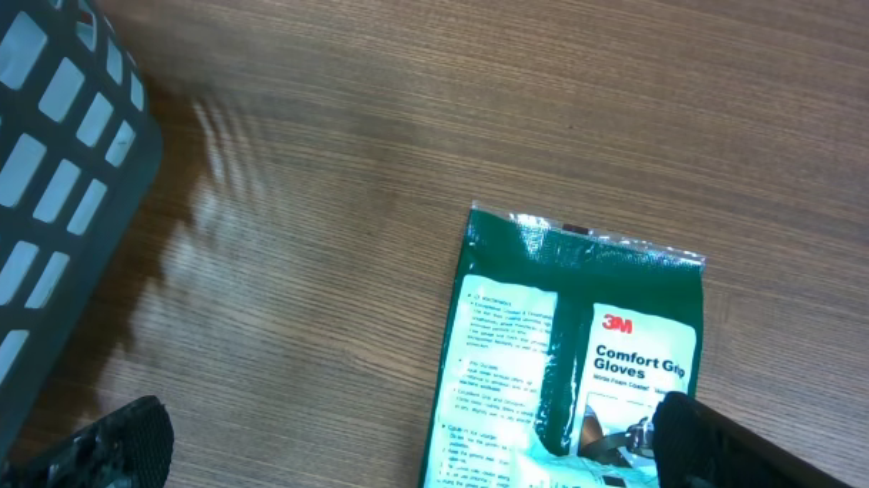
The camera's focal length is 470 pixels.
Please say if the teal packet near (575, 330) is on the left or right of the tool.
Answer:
right
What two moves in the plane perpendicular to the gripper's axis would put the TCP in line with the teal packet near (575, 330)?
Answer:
right: 0.087 metres, down: 0.071 metres
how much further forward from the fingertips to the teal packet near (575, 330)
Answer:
0.134 metres
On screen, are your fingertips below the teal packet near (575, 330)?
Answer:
yes
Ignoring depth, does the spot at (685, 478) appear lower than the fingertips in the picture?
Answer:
yes
